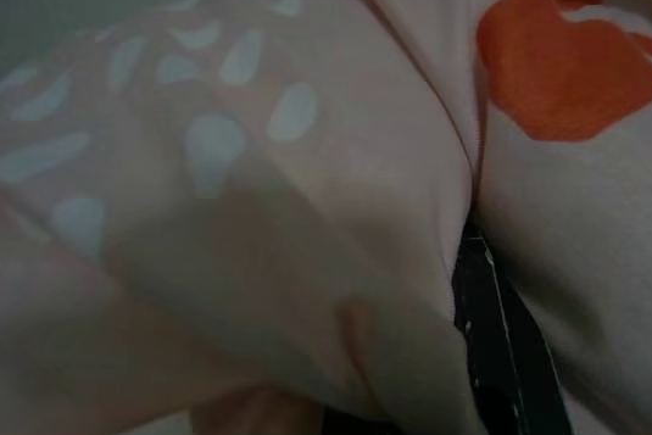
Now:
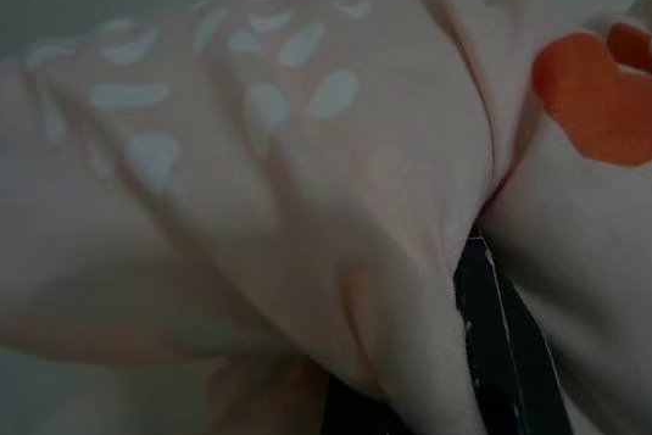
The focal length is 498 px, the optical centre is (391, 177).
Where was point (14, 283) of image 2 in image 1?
out of view
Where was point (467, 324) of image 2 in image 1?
on the gripper
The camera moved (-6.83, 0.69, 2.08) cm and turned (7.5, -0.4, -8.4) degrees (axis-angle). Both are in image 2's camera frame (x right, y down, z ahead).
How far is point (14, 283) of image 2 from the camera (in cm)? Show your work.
Same point in image 1: out of view, so can't triangulate
Depth ≈ 8.7 cm
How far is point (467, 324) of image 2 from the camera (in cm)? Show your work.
Same point in image 1: it moves with the camera, so can't triangulate
Depth ≈ 6.9 cm
